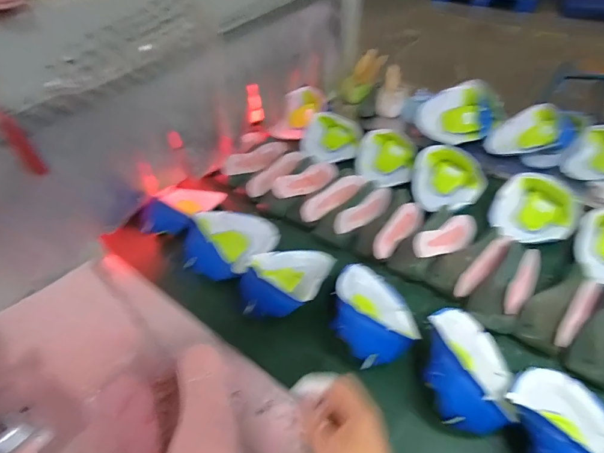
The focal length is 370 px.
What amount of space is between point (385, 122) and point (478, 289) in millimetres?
711

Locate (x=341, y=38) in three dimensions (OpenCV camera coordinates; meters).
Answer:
(0.127, -0.597, 1.176)

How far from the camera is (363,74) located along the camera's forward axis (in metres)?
1.251

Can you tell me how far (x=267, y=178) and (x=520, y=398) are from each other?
0.712 meters

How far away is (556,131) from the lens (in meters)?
0.988

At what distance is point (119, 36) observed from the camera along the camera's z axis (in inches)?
26.54

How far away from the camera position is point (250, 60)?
961 millimetres

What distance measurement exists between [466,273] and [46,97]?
0.784 metres

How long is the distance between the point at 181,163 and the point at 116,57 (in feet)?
0.902

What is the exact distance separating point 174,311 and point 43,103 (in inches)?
15.63

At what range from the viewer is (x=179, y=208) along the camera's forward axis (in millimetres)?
931

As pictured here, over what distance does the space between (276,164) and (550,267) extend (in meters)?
0.681

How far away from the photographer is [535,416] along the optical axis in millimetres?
506

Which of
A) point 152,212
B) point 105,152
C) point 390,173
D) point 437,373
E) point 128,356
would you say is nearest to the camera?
point 437,373

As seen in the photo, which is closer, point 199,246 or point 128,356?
point 128,356

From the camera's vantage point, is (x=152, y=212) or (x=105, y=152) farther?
(x=152, y=212)

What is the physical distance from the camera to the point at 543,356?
64.8 centimetres

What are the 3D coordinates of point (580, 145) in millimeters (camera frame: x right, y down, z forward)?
(723, -211, 933)

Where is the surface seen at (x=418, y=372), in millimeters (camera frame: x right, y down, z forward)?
(200, 249, 629)

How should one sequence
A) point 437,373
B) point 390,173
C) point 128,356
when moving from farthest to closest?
point 390,173, point 128,356, point 437,373

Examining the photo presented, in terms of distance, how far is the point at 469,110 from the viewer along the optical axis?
103.9 centimetres

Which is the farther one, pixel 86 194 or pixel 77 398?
pixel 86 194

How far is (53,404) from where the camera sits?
0.591 meters
